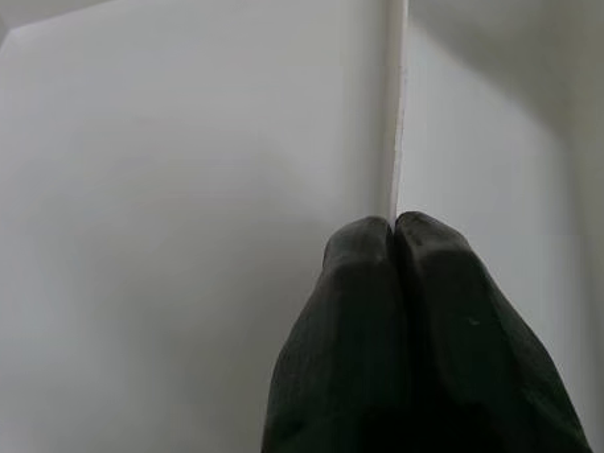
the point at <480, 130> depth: 151 millimeters.
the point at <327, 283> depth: 70 millimeters.
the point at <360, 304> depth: 64 millimeters.
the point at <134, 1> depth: 205 millimeters.
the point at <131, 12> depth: 203 millimeters.
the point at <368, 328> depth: 62 millimeters.
